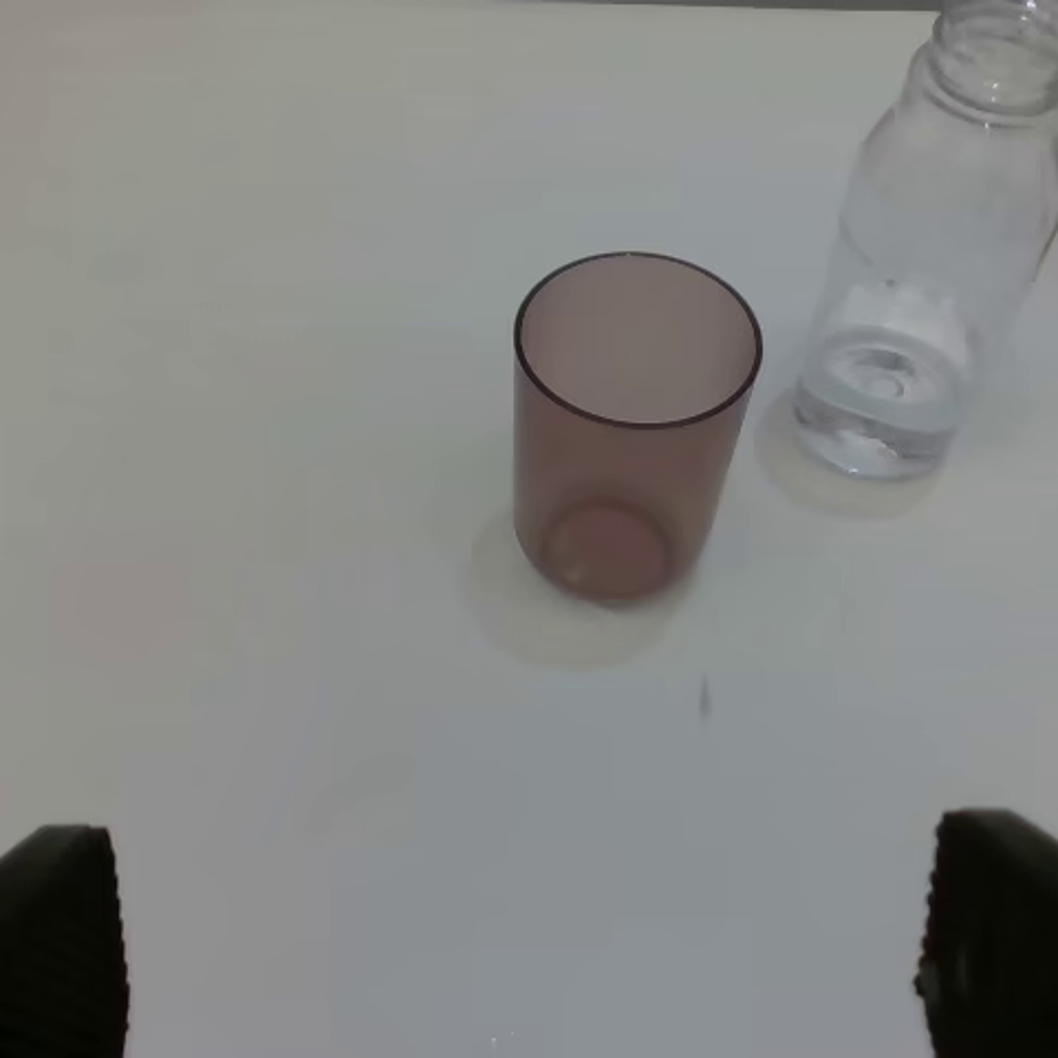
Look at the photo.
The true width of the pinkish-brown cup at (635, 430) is 6 centimeters.
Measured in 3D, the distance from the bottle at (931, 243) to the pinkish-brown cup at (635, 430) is 12 centimeters.
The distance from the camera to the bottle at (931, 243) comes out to 39 centimeters.
